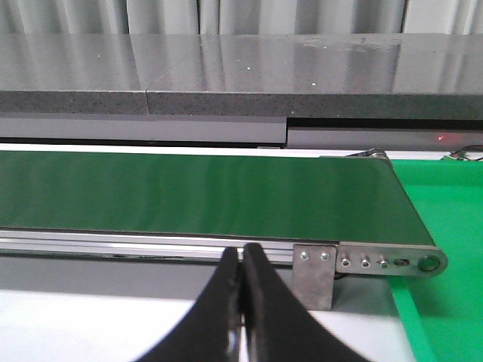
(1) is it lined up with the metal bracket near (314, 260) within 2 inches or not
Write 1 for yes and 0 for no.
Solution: 0
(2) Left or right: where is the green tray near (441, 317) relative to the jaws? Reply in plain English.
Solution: Compared with the jaws, the green tray near (441, 317) is off to the right.
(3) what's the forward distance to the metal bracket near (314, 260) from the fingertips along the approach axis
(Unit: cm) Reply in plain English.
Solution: To be level with the metal bracket near (314, 260), the gripper must still advance 15.5 centimeters.
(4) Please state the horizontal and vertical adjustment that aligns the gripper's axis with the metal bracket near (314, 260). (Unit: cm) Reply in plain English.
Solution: To line the gripper up with the metal bracket near (314, 260) in its own frame, it should move 5.6 centimeters to the right and 9.9 centimeters down.
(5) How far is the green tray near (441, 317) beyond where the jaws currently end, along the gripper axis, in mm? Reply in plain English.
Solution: To be level with the green tray near (441, 317), the gripper must still advance 149 millimeters.
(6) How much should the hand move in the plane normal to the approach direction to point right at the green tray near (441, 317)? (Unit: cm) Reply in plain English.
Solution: Aligning the claw with the green tray near (441, 317) in the tool frame takes 16.2 centimeters to the right and 14.8 centimeters down.
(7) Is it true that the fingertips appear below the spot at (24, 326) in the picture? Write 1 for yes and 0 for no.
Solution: 0.
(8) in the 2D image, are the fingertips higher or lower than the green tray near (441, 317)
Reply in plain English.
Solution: In the 2D image, the fingertips appear higher than the green tray near (441, 317).
